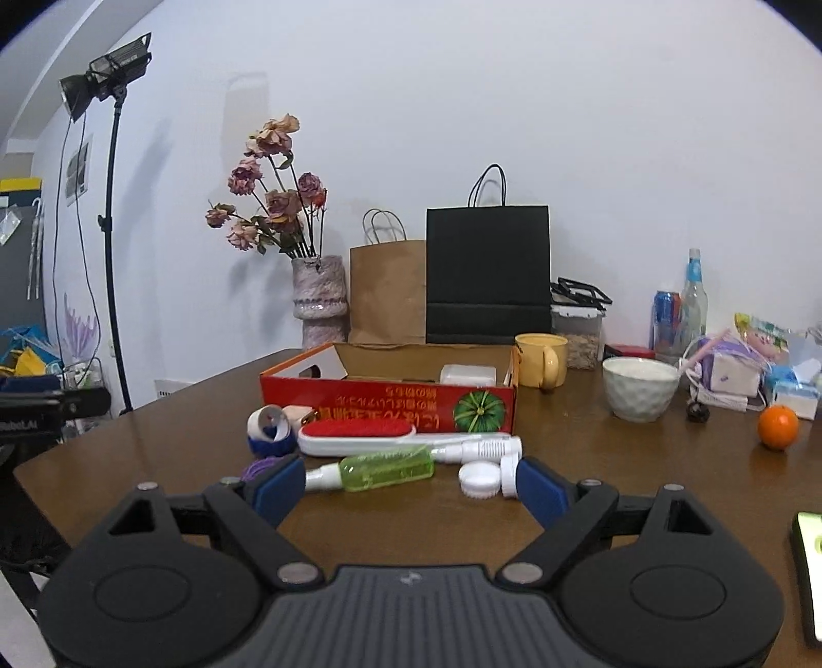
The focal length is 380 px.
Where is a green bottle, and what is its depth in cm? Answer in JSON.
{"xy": [378, 469], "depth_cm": 33.8}
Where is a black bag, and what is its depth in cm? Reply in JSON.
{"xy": [489, 256], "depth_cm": 71.7}
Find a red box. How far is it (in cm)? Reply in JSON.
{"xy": [347, 381], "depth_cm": 44.9}
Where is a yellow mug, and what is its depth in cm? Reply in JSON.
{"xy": [543, 360], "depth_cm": 58.8}
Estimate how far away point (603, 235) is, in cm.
72.3
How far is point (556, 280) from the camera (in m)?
0.787
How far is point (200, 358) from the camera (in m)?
1.205
